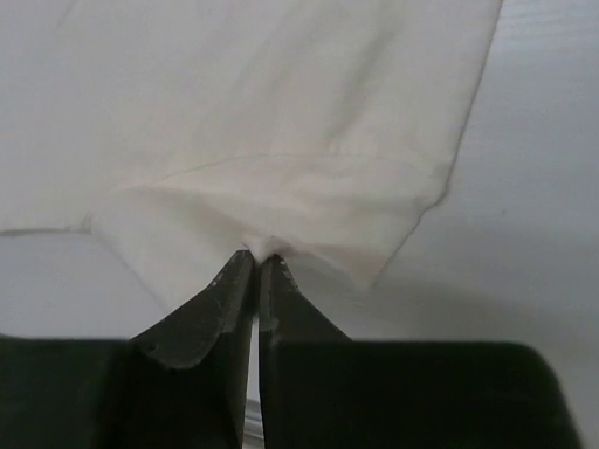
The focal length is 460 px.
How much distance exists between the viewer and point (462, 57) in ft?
0.670

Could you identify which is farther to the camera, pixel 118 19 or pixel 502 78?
pixel 118 19

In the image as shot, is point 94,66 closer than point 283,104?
No

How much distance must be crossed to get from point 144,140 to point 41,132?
86mm

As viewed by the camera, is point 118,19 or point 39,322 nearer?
point 118,19

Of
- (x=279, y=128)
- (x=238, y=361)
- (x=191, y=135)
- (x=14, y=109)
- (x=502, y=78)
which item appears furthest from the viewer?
(x=14, y=109)

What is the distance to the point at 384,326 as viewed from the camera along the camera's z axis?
0.822ft

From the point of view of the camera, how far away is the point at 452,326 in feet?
0.779

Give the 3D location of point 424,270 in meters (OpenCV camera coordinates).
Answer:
(0.063, 0.023, 0.235)

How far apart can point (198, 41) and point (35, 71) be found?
4.97 inches

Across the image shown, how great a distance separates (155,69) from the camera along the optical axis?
0.846 ft

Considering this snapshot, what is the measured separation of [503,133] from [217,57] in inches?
5.86

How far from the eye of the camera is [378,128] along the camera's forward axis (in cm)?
21.7

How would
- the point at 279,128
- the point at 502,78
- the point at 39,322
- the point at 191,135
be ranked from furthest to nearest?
the point at 39,322 > the point at 191,135 > the point at 279,128 > the point at 502,78

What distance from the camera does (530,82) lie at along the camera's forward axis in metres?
0.198

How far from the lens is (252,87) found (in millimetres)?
241

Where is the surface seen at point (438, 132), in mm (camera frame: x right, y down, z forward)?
(64, -43, 216)

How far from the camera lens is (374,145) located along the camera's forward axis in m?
0.218

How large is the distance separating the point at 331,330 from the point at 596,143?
0.172 m

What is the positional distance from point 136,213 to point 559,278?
220 mm

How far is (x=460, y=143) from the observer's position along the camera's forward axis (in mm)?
214

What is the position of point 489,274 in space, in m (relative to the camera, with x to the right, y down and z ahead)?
(0.091, 0.024, 0.225)

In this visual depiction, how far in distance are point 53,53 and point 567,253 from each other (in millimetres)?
311
